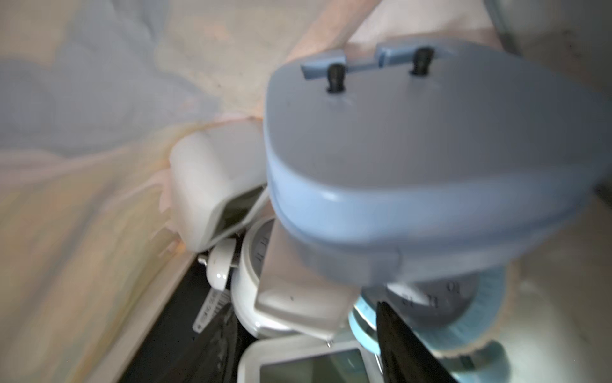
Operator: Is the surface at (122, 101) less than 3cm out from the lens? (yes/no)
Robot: No.
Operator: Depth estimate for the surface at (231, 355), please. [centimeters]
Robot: It's 8.8cm away.
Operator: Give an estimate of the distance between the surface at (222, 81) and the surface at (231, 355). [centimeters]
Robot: My estimate is 10.1cm.
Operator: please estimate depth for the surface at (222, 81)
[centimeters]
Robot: That's 7.9cm.
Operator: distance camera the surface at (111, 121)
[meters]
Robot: It's 0.066m away.
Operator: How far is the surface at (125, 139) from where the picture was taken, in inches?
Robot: It's roughly 2.9in from the lens.
